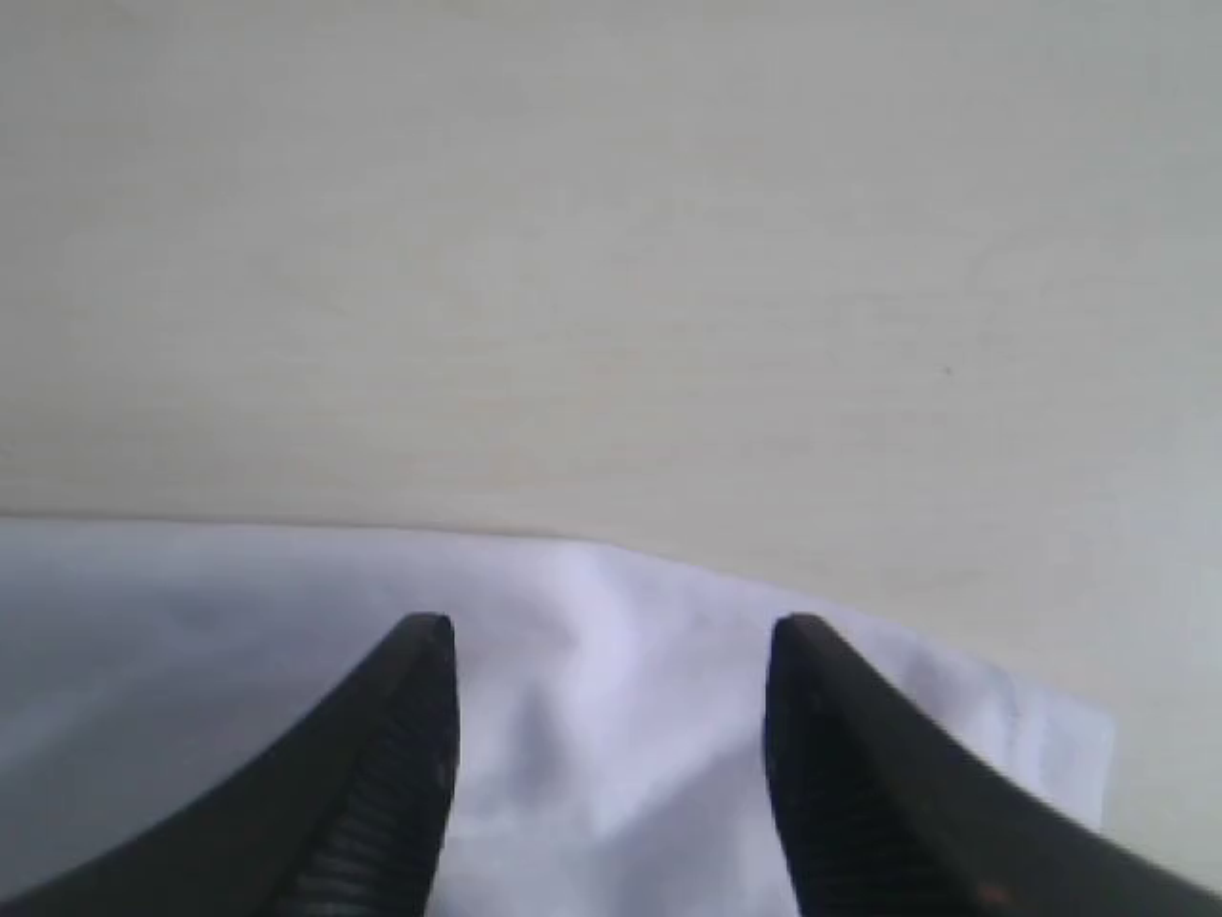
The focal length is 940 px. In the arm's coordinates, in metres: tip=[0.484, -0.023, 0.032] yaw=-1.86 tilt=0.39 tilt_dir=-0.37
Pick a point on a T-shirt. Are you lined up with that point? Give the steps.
T-shirt: pixel (611, 747)
Spot straight below the gripper: (588, 603)
Error right in the picture: about 0.005 m
Error up in the picture: about -0.026 m
Picture right, in the arm's axes = (cos(yaw), sin(yaw)) = (cos(-1.86), sin(-1.86)) = (-0.285, -0.958)
Picture up, in the arm's axes = (-sin(yaw), cos(yaw)) = (0.958, -0.285)
Move = error right * picture right + error up * picture up = 0.005 * (-0.285, -0.958) + (-0.026) * (0.958, -0.285) = (-0.026, 0.003) m
Target = tip + move = (0.484, -0.023) + (-0.026, 0.003) = (0.458, -0.020) m
Distance to move = sqrt((-0.026)^2 + 0.003^2) = 0.026 m
Lined up (within 0.02 m)? 0.026 >= 0.02, so no
